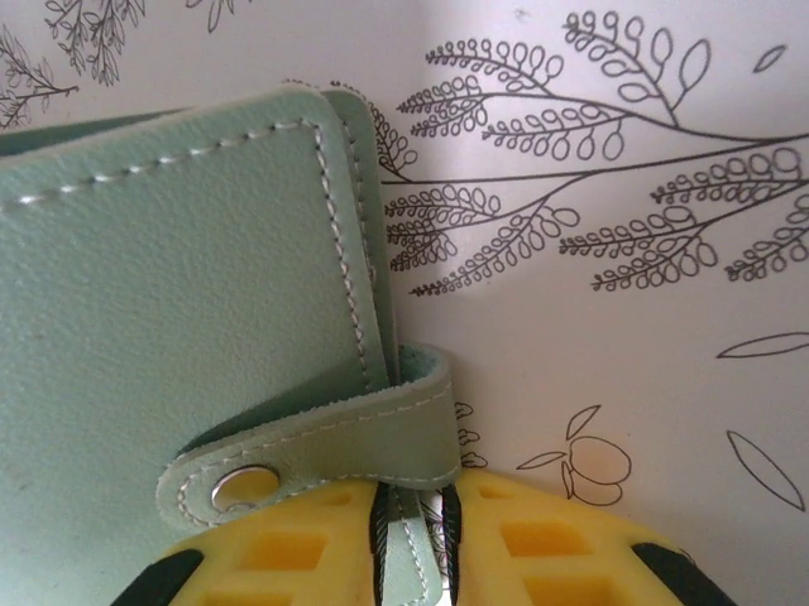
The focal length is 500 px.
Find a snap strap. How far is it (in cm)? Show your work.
Pixel: (392, 436)
Edge pixels: (175, 460), (452, 411)
Size in pixels = sqrt((452 - 175)^2 + (460 - 411)^2) = 281 px
Physical size: about 4.2 cm
Distance = focal length * physical size / size in pixels = 500 * 4.2 / 281 = 7.5 cm
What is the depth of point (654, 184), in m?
0.060
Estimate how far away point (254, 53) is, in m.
0.079
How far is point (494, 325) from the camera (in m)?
0.077
